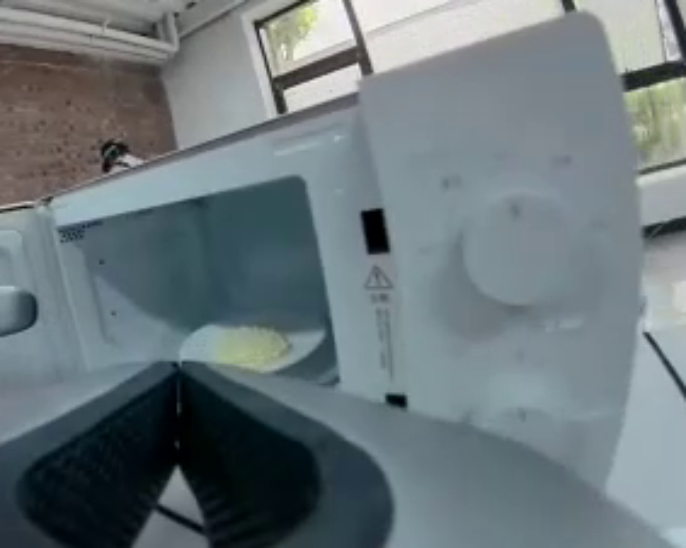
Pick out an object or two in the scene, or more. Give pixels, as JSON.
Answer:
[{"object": "plate", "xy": [212, 345]}]

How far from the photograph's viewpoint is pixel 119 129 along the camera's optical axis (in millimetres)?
2458

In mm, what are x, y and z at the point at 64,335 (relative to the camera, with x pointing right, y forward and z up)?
(-247, 278, -73)

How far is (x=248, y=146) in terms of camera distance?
0.577 feet

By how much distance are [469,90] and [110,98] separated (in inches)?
126.49

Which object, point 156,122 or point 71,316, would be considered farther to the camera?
point 156,122

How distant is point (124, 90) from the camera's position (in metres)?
2.486

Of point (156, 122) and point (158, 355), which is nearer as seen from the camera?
point (158, 355)

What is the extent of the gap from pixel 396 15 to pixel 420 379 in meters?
3.031

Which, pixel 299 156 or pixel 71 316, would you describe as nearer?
pixel 299 156

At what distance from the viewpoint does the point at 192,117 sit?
9.801ft

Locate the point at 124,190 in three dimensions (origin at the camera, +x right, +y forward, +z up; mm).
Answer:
(-145, 214, 54)

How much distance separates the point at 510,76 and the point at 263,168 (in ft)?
0.380

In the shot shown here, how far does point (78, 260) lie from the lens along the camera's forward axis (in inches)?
11.35

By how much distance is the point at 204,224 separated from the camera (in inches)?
18.89

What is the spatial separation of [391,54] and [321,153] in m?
2.898

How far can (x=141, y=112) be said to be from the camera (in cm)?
268.9

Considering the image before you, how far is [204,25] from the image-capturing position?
2.631m
